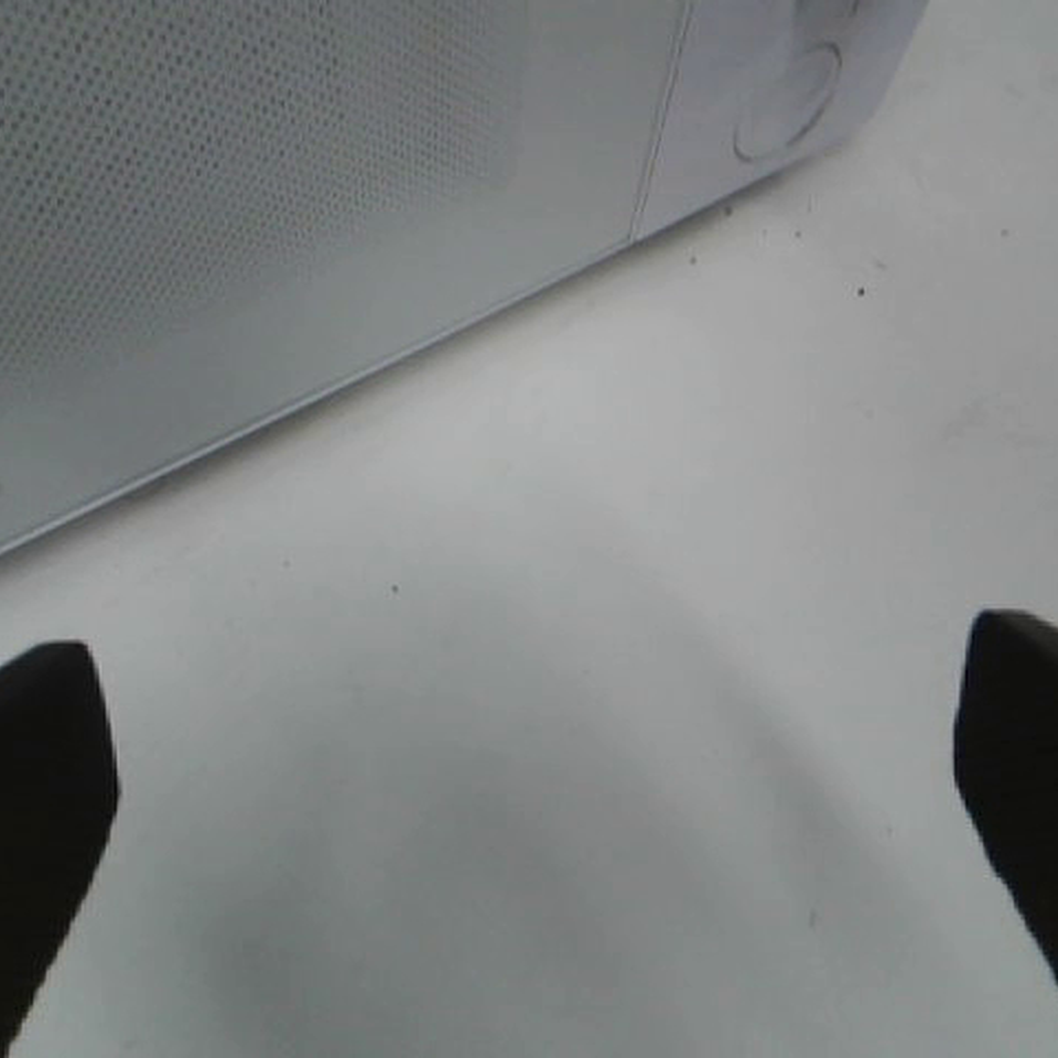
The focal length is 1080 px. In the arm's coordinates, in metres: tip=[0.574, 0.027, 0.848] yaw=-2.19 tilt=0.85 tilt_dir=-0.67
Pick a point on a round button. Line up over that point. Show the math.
Round button: at (785, 109)
Going straight down, the gripper lands at: (492, 909)
Offset right in the image ≈ 0.076 m
Offset up in the image ≈ 0.207 m
Image right, in the arm's axes = (cos(yaw), sin(yaw)) = (cos(-2.19), sin(-2.19)) = (-0.580, -0.814)
Image up, in the arm's axes = (-sin(yaw), cos(yaw)) = (0.814, -0.580)
Move = offset right · image right + offset up · image up = 0.076 · (-0.580, -0.814) + 0.207 · (0.814, -0.580) = (0.124, -0.182) m
Goal = tip + move = (0.574, 0.027) + (0.124, -0.182) = (0.698, -0.155) m
Length of the move = √(0.124² + (-0.182)²) = 0.220 m
Already lined up (within 0.02 m)? 0.220 ≥ 0.02, so no
